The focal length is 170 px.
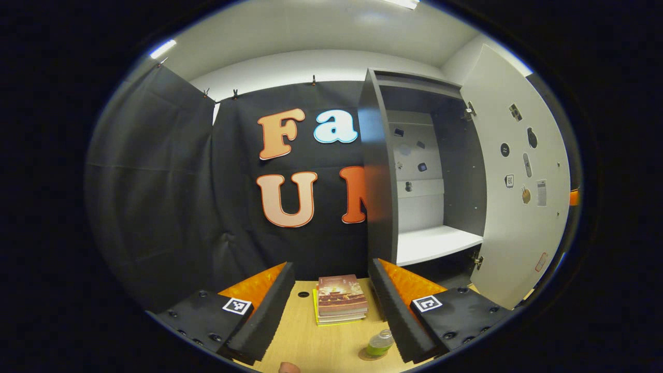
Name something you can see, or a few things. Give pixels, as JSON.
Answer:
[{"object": "coaster", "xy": [368, 357]}]

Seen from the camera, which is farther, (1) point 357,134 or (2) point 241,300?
(1) point 357,134

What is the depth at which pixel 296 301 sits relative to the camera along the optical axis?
1.989ft

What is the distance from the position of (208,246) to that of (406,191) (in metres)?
1.020

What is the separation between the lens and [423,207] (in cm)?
65.1

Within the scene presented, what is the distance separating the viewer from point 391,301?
0.077 meters

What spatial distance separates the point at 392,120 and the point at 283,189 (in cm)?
67.5

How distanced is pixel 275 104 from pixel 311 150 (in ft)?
1.462

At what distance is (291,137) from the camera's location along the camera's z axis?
2.795 ft

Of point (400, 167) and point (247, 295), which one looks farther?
point (400, 167)

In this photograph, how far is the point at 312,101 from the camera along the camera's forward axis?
2.857ft

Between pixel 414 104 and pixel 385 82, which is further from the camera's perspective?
pixel 414 104

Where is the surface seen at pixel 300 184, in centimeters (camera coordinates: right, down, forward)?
(-16.0, -2.4, 83.7)

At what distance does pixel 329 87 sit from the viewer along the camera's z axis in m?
0.867

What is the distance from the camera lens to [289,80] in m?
1.007

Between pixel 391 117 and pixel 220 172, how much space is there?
0.986 meters

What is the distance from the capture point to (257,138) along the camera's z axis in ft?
2.802

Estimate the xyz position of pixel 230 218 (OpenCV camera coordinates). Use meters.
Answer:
(-0.589, 0.201, 0.821)
